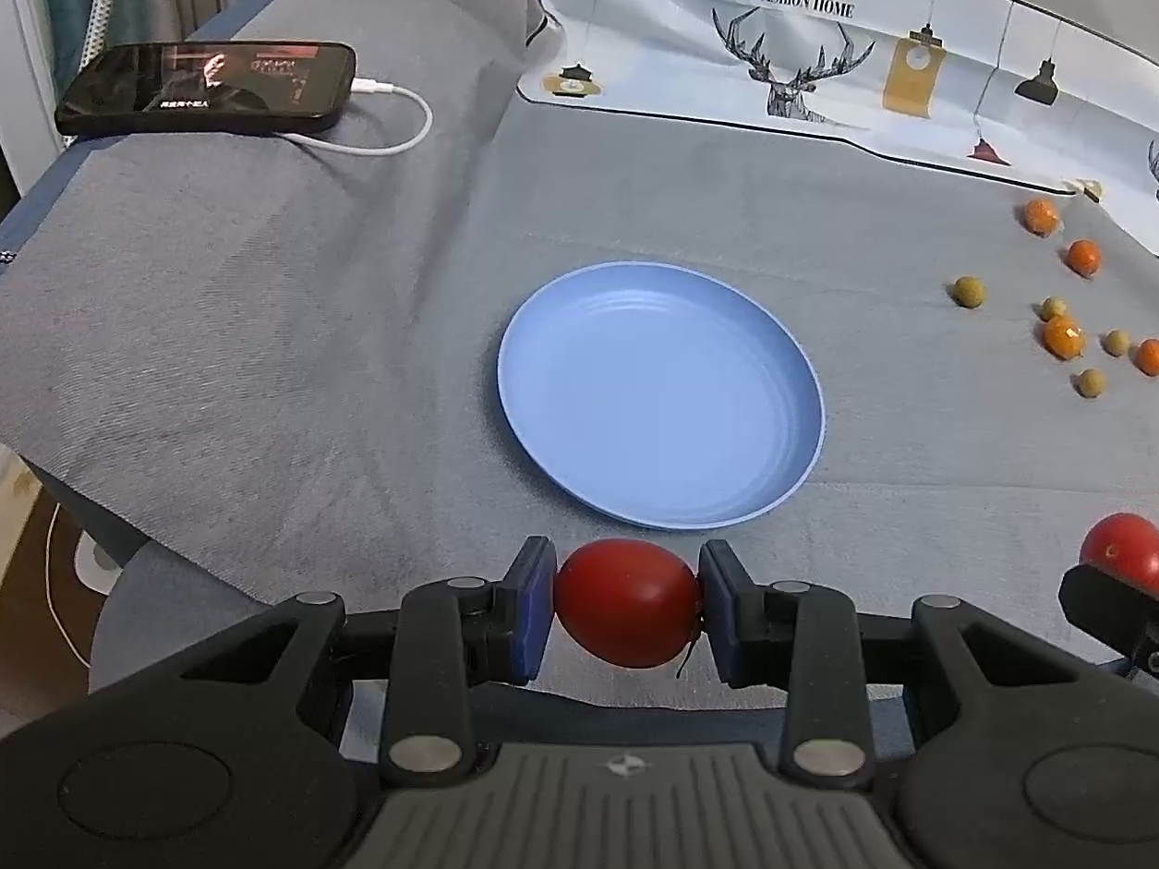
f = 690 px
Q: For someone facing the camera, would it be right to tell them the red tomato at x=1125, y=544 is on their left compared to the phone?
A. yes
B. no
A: A. yes
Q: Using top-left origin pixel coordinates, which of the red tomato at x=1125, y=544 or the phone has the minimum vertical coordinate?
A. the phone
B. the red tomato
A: A. the phone
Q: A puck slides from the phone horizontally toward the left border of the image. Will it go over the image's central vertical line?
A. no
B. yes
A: A. no
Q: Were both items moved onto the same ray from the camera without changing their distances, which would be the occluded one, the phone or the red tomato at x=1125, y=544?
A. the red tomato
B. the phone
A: B. the phone
